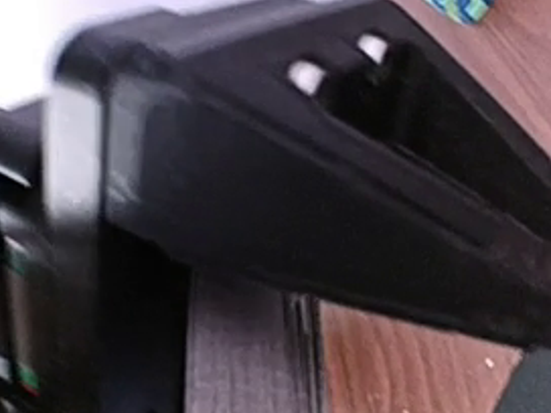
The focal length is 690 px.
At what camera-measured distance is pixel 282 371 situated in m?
0.086

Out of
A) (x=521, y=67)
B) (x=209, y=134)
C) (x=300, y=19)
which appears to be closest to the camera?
(x=209, y=134)

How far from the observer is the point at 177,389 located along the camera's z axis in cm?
10.8

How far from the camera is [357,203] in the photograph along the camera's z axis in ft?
0.229

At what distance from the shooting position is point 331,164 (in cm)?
6.9

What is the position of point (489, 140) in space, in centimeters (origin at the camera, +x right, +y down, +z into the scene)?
(3.3, -1.0, 10.1)

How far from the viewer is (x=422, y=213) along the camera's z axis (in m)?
0.070

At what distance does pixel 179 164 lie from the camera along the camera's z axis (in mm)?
71

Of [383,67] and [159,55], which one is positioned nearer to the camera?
[159,55]

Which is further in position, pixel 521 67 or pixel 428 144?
pixel 521 67

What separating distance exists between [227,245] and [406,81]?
0.049 m

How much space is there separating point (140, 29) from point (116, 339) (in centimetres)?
4.2

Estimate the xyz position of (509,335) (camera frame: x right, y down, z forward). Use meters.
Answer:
(0.027, 0.014, 0.074)

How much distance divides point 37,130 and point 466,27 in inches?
11.79

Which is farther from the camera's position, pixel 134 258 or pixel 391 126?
pixel 391 126

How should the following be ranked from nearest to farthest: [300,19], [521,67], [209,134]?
[209,134], [300,19], [521,67]

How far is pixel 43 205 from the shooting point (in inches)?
3.25

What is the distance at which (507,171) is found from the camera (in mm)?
100

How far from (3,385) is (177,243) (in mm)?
53

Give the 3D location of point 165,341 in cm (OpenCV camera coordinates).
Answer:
(-1.6, 2.0, 10.0)

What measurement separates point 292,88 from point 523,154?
0.043m

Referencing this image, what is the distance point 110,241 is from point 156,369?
3.0 centimetres

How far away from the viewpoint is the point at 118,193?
0.243ft
